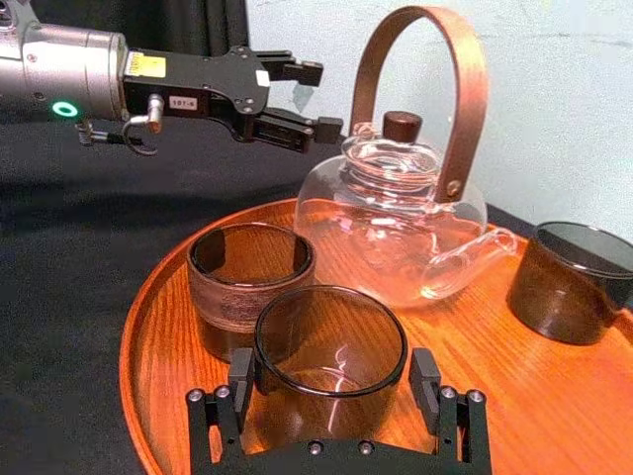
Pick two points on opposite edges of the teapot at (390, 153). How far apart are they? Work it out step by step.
Actual span ~ 18.7 cm
Edge pixels: (370, 38), (418, 304)
Span in the image = sqrt((418 - 370)**2 + (304 - 38)**2) = 270 px
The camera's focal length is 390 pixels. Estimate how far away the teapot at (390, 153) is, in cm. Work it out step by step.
Depth = focal length * actual span / span in the image = 390 * 18.7 / 270 = 27.0 cm
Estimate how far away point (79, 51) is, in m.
0.240
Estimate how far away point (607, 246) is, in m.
0.258
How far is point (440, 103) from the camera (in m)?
0.494
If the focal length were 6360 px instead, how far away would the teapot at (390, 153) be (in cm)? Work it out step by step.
Depth = focal length * actual span / span in the image = 6360 * 18.7 / 270 = 440.5 cm
